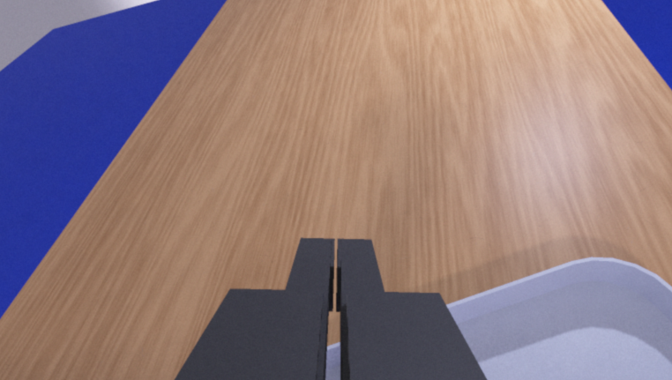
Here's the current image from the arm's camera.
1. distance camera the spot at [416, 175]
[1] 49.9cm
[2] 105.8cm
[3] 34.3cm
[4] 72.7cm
[1]
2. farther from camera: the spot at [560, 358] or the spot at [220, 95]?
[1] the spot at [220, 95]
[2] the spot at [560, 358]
[1]
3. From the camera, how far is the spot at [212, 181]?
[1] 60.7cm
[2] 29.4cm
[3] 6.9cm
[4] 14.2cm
[1]
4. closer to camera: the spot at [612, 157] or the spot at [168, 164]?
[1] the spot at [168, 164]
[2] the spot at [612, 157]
[2]
